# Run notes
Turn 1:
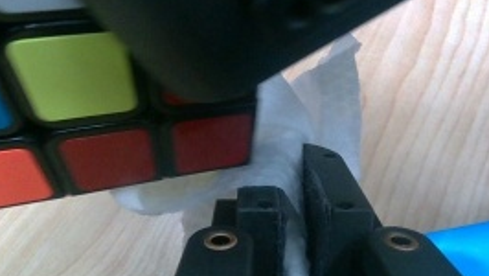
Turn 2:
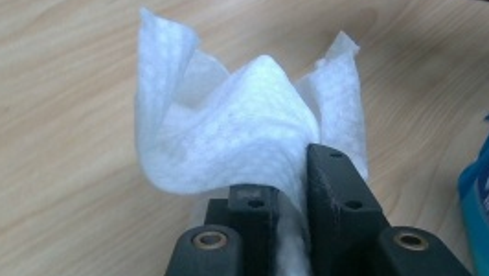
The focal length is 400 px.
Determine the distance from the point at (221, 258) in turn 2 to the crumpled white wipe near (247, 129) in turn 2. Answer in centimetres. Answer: The estimated distance from the crumpled white wipe near (247, 129) in turn 2 to the point at (221, 258) in turn 2 is 3.5 centimetres.
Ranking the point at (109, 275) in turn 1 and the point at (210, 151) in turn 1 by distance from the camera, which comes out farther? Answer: Between the point at (109, 275) in turn 1 and the point at (210, 151) in turn 1, the more distant from the lens is the point at (109, 275) in turn 1.
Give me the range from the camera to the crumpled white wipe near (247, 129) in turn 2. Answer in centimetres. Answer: Seen from the camera, the crumpled white wipe near (247, 129) in turn 2 lies at a depth of 9.2 centimetres.
